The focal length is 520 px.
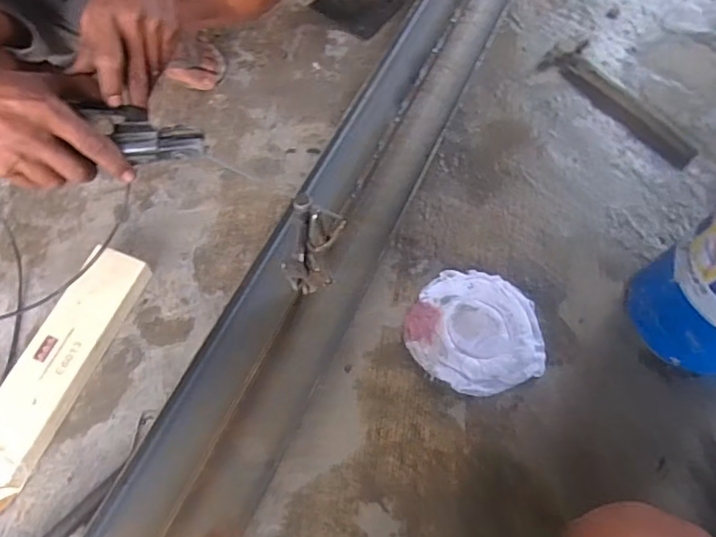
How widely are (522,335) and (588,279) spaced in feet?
0.46

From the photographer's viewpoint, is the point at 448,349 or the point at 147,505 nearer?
the point at 147,505

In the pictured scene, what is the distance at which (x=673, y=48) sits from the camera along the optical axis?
944 millimetres

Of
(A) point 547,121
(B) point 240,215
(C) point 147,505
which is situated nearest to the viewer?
(C) point 147,505

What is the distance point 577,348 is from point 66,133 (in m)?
0.65

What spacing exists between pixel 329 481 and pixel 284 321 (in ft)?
0.65

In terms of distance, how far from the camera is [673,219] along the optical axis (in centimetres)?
80.6

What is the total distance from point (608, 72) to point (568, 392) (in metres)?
0.55

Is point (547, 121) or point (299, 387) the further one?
point (547, 121)

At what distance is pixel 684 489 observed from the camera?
653 mm

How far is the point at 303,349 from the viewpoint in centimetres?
67.6

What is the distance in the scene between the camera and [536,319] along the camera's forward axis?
72.0 cm

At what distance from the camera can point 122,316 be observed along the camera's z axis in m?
0.69

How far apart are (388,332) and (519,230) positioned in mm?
254

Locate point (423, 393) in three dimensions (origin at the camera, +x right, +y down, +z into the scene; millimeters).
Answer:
(81, 158, 688)

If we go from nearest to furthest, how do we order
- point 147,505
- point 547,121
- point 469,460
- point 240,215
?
1. point 147,505
2. point 469,460
3. point 240,215
4. point 547,121

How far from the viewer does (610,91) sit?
0.89 metres

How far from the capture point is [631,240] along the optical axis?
2.599ft

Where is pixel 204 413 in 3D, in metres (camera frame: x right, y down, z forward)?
(-0.182, 0.170, 0.610)

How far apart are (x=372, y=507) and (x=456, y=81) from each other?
65.5cm

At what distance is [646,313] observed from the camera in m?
0.71

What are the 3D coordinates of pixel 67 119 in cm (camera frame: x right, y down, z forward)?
(-23.8, -12.3, 40.5)
